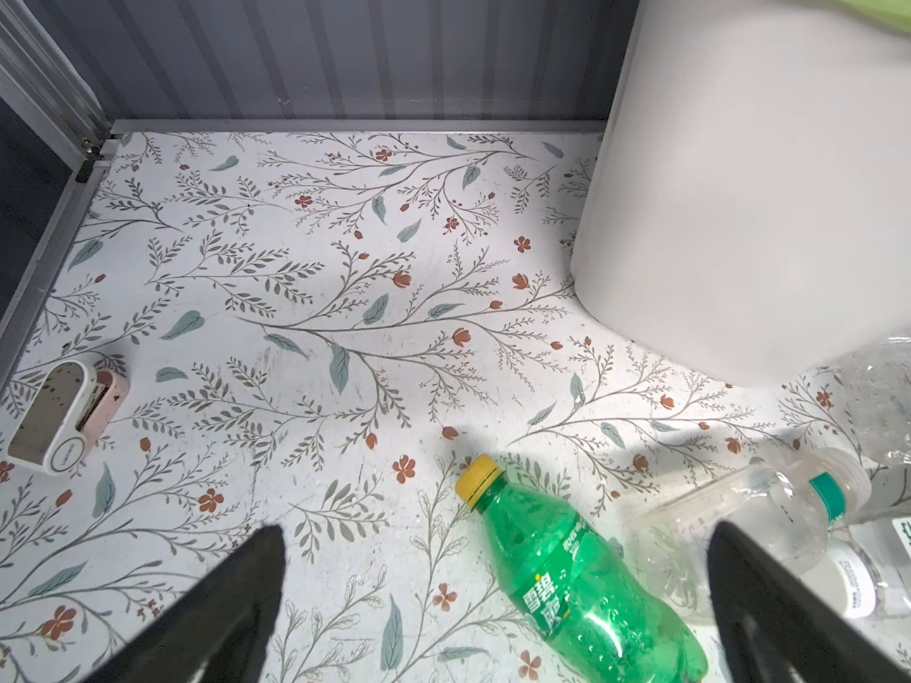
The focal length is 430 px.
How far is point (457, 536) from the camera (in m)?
0.288
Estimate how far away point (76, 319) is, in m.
0.337
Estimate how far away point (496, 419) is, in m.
0.327
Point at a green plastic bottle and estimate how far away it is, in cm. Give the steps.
Location: (614, 630)
Opposite edges: (534, 621), (610, 548)
Apparent size = √((610 - 534)² + (621 - 548)²) = 105 px
Actual size ≈ 5.5 cm
Depth = focal length × actual size / apparent size = 430 × 5.5 / 105 = 22.5 cm
